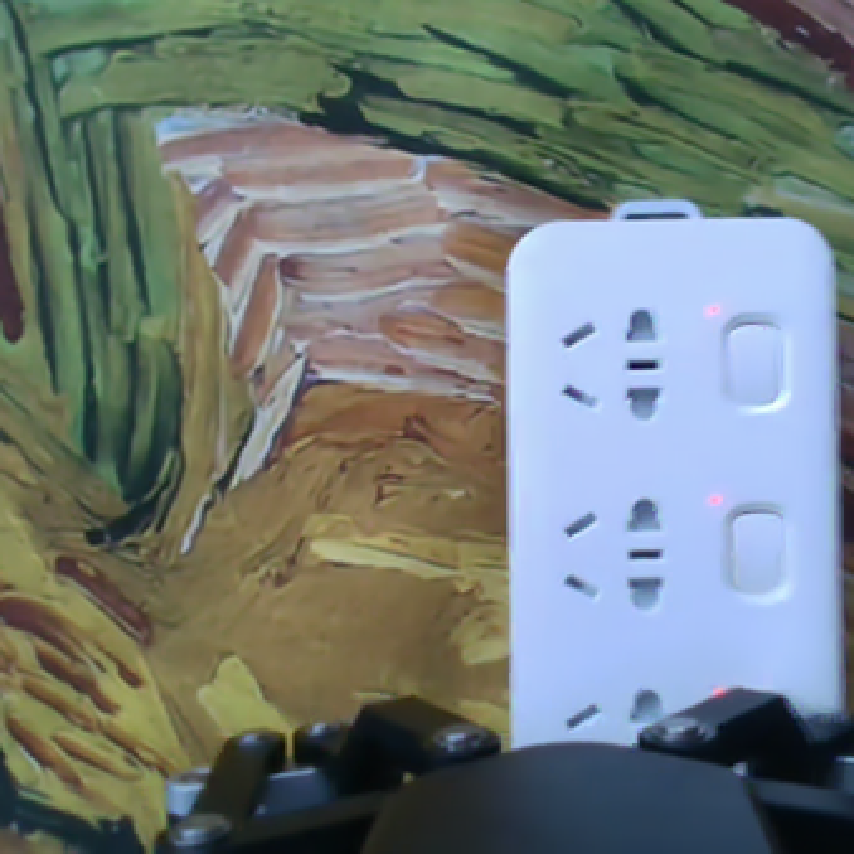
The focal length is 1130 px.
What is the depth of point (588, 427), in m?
0.244
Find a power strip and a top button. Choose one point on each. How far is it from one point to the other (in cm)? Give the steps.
Power strip: pixel (673, 321), depth ≈ 24.6 cm
Top button: pixel (751, 338), depth ≈ 24.6 cm
Difference across the image ≈ 1.7 cm
Depth difference = 24.6 - 24.6 = 0.0 cm
Total distance = √(difference across the image² + depth difference²) = √(1.7² + 0.0²) = 1.7 cm
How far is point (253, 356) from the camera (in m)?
0.281
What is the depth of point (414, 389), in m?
0.282
